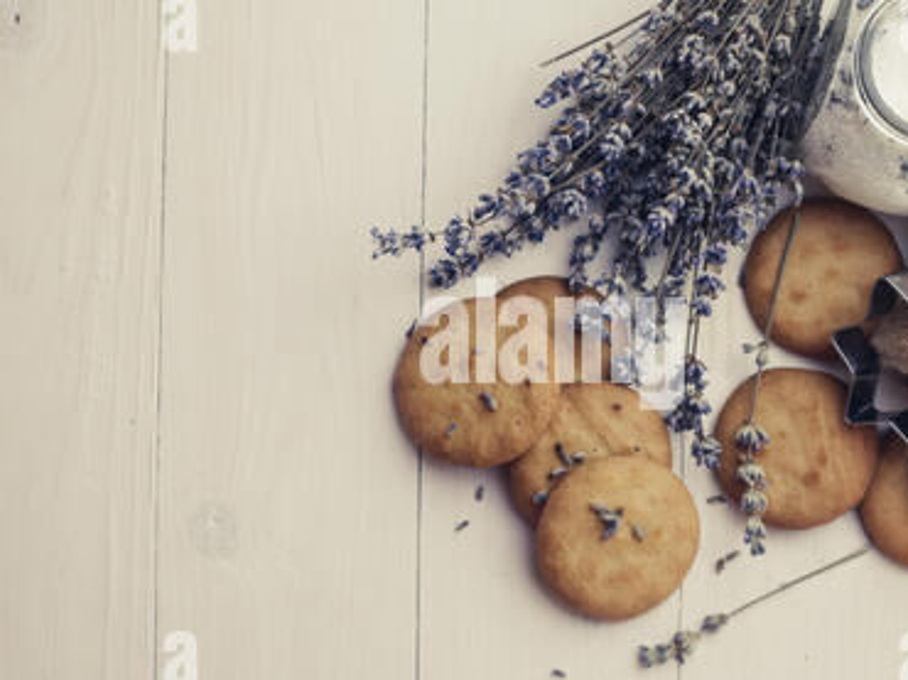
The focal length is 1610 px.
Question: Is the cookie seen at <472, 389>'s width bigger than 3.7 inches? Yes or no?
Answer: No

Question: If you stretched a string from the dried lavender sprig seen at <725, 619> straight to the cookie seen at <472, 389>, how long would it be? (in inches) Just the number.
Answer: 5.7

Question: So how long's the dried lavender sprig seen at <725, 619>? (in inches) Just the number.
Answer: 4.2

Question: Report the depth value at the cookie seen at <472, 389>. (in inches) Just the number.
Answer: 25.0

